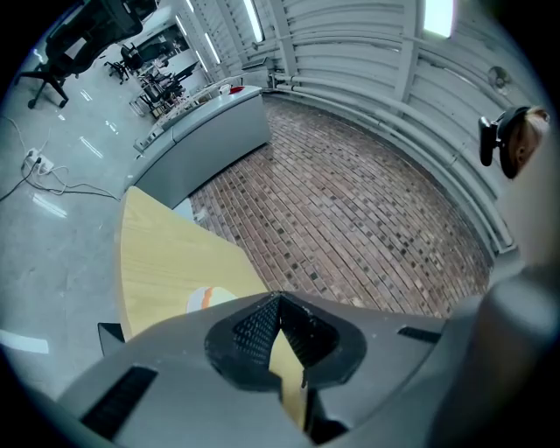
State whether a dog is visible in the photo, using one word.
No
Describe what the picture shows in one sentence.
A wide-angle view from above a gripper shows a light wooden table beside a brick surface, with a long counter, office chairs and a shiny grey floor in an indoor workspace.
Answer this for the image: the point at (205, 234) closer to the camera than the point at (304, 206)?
yes
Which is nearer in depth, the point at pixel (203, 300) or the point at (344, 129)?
the point at pixel (203, 300)
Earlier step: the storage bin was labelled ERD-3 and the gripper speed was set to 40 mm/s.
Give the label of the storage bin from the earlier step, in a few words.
ERD-3
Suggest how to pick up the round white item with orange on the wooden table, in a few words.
Grip it gently by the edge.
